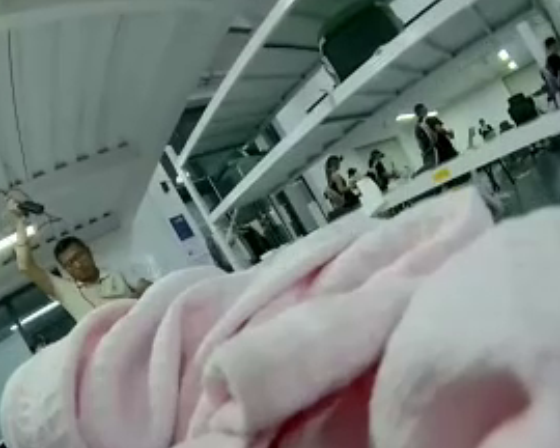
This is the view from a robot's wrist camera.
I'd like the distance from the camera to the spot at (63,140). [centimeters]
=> Approx. 244.0 cm.
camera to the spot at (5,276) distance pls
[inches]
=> Approx. 122.0 in.
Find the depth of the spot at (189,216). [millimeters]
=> Approx. 5103 mm.
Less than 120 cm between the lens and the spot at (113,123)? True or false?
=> False.
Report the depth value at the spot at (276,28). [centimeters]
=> Approx. 123.4 cm.
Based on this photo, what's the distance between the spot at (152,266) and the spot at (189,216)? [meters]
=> Approx. 1.105 m.
